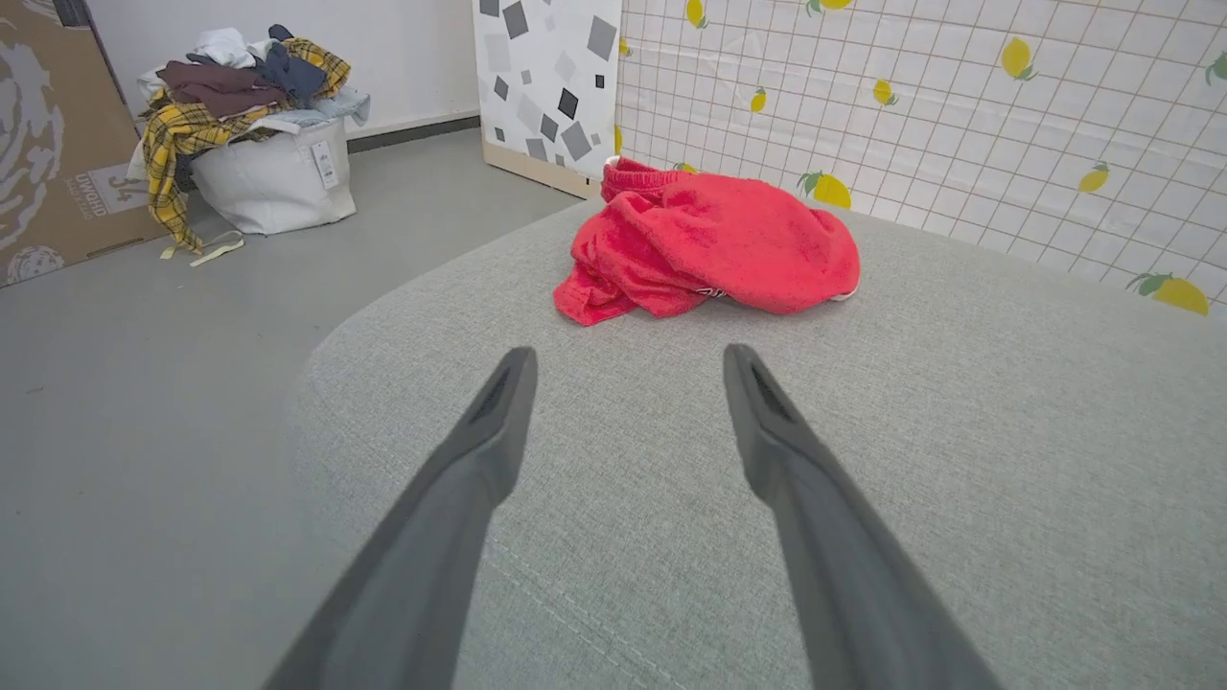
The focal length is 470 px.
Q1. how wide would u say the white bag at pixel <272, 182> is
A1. Approx. 20.6 centimeters

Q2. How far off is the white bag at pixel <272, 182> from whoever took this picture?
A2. Approx. 101.3 centimeters

